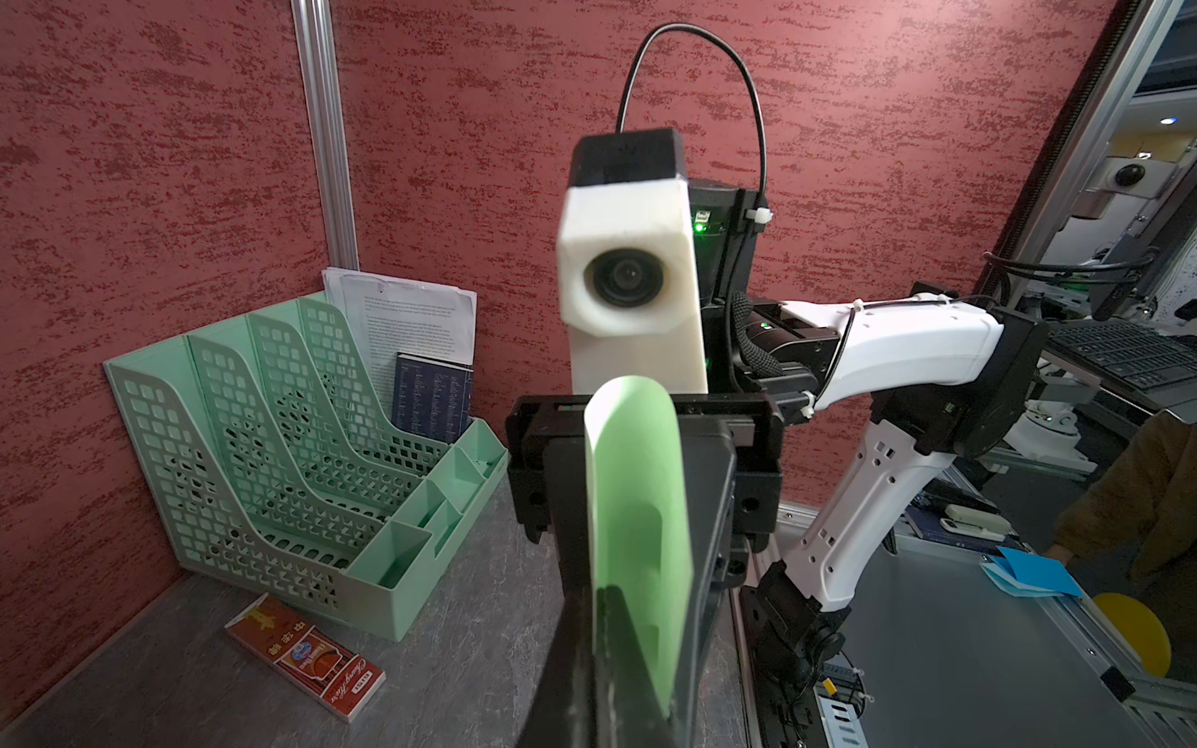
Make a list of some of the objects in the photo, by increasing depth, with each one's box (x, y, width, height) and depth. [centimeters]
- red snack box: [226, 594, 159, 127]; 45.0 cm
- green file organizer: [105, 294, 403, 346]; 55.5 cm
- white paper document: [324, 268, 153, 150]; 70.1 cm
- blue sticky note: [998, 547, 86, 50]; 71.2 cm
- dark blue book: [392, 353, 81, 90]; 71.3 cm

